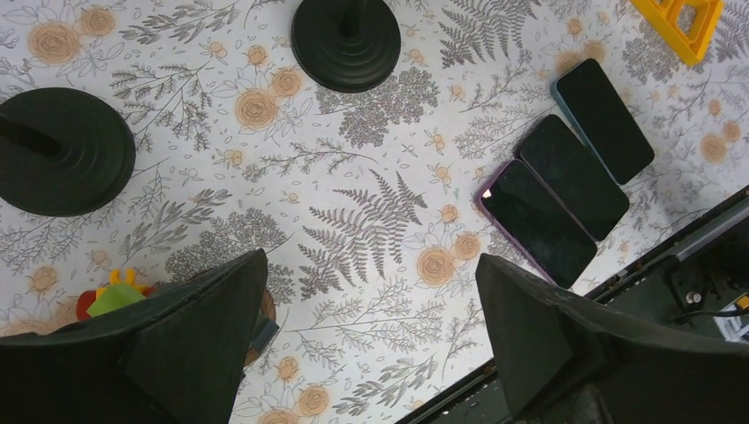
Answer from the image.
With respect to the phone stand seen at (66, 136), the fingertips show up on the right side of the frame.
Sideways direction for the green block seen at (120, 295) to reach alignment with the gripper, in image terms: right.
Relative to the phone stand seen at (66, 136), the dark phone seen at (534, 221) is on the right in the image.
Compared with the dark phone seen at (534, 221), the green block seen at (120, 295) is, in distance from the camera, closer.
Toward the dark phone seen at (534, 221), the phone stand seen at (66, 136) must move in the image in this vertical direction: down.
